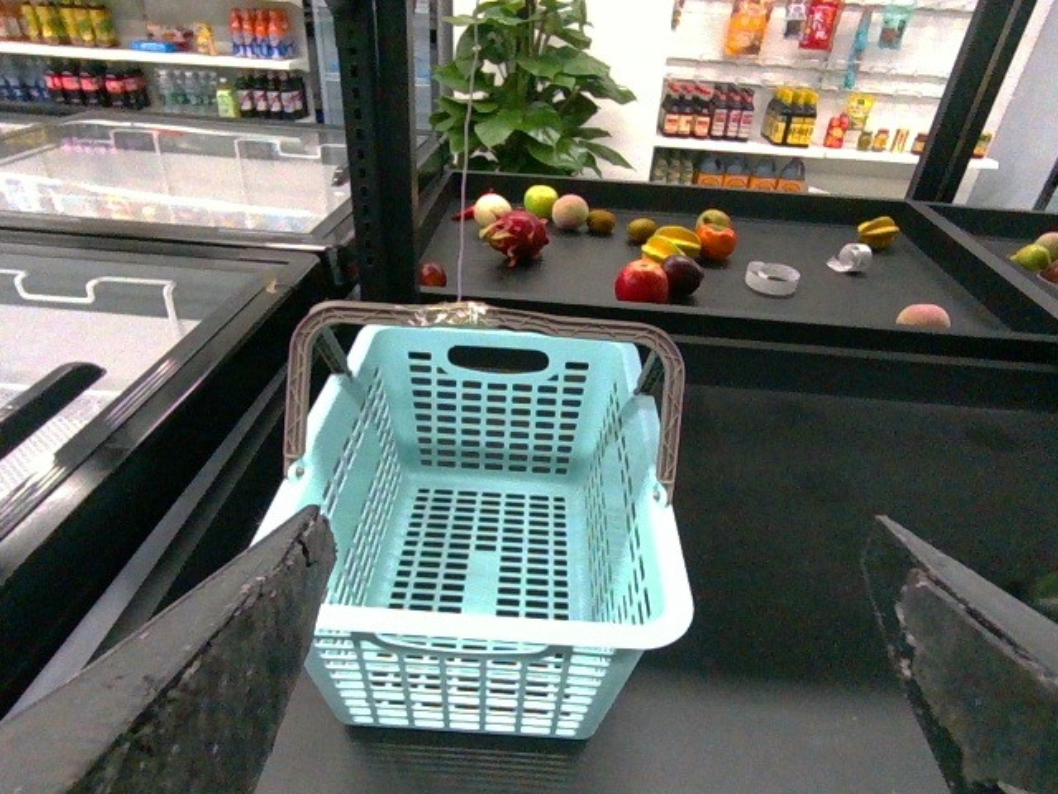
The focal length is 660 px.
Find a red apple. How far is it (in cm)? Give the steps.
Position in the image: (640, 282)
Endpoints: (617, 280), (667, 280)
Apparent size = 667 - 617 = 50 px
True size ≈ 8.9 cm
Depth = focal length * true size / apparent size = 660 * 8.9 / 50 = 117.5 cm
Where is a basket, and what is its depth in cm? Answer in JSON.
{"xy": [483, 459], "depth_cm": 78.0}
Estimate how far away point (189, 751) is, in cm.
6.9
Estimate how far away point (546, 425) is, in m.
0.758
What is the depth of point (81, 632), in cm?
51.0
